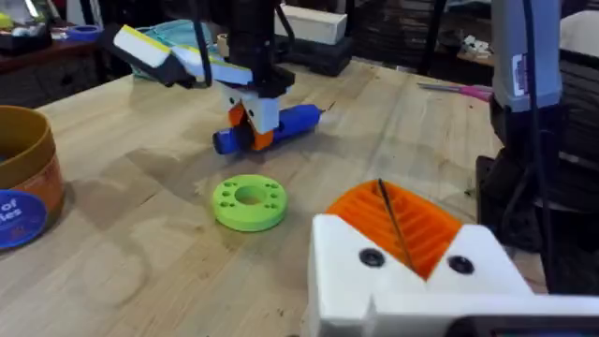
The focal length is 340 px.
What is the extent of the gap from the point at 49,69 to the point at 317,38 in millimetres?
2452

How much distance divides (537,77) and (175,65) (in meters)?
0.383

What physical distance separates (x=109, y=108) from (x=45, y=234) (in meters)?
0.307

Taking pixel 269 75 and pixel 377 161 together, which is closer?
pixel 269 75

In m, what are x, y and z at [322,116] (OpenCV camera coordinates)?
(0.049, -0.106, 0.652)

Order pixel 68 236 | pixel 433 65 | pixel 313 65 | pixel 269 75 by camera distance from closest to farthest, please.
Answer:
pixel 68 236
pixel 269 75
pixel 313 65
pixel 433 65

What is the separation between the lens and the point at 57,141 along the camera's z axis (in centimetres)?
49.6

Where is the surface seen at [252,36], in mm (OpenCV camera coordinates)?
(-53, -159, 402)

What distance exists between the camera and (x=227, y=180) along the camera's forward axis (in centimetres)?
42.8

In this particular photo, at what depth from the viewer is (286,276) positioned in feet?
1.120

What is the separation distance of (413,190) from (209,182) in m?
0.283

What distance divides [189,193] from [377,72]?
653 mm

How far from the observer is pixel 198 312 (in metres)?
0.302

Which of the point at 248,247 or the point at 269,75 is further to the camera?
the point at 269,75

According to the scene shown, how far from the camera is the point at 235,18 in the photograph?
1.278ft

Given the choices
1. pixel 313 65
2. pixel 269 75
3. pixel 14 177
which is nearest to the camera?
pixel 14 177

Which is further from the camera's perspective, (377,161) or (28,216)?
(377,161)

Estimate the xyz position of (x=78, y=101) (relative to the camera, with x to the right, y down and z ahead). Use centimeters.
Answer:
(-38.9, -12.5, 60.6)

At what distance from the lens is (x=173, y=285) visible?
12.69 inches

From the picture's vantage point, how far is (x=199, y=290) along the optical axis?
0.319 m

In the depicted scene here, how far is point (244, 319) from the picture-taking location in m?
0.301

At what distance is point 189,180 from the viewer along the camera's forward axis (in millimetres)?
454

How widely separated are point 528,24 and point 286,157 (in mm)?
329
